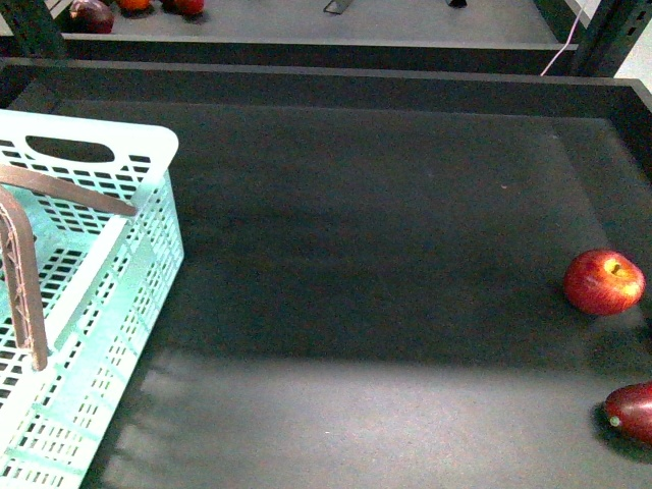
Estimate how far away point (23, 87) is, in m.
0.771
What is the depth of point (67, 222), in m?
0.572
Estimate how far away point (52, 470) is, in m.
0.339
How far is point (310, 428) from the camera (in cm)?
43.5
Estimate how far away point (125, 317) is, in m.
0.419
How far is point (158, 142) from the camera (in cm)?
44.3
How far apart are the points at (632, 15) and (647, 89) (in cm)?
16.1
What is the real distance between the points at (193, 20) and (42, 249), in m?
0.771
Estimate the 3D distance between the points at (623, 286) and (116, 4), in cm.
132.2
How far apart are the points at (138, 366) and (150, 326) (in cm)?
4.9
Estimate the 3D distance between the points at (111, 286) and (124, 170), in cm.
16.6
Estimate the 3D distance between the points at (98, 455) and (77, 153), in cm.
33.4
